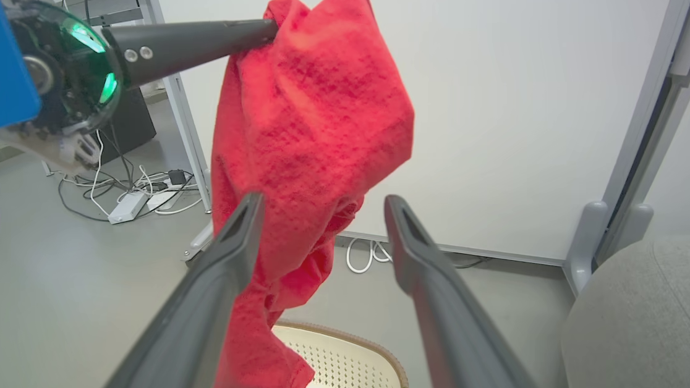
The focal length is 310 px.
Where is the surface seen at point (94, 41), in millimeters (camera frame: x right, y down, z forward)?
(-81, -50, 89)

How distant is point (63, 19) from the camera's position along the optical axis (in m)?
0.09

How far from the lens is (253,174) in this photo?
0.13 meters

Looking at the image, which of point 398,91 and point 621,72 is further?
point 621,72

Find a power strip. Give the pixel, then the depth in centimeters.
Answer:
(131, 204), 115.6 centimeters

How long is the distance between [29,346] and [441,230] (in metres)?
1.04

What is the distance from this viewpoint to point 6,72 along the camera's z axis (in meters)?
0.07

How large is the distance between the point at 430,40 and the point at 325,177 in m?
0.53

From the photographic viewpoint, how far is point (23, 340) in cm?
66.9

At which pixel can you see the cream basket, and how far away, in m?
(354, 355), 0.497 m

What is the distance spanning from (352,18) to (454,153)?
563mm

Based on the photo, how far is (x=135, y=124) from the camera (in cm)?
181.0

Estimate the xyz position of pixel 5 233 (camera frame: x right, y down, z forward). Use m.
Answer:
(-1.351, 0.161, 1.066)

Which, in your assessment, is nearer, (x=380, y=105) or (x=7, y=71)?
(x=7, y=71)

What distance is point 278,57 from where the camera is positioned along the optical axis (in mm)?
134

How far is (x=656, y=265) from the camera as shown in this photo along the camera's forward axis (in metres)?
0.35

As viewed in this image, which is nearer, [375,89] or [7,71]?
[7,71]

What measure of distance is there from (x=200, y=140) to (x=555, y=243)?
927 millimetres

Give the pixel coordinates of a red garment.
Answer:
(310, 126)

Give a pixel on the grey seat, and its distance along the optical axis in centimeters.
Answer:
(643, 318), 32.3 centimeters

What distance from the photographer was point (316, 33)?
0.13 meters
